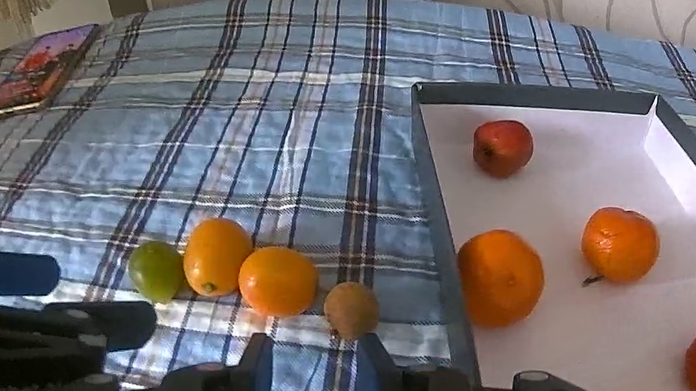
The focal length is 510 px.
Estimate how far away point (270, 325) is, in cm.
22.4
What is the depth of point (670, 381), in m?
0.176
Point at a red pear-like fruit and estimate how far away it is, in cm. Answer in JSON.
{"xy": [503, 144], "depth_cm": 26.4}
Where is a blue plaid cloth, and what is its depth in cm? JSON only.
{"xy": [267, 113], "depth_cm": 35.0}
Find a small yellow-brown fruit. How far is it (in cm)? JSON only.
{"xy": [351, 308], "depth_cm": 20.8}
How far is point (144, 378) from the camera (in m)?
0.207
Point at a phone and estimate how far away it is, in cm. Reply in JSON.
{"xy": [53, 57], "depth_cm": 45.2}
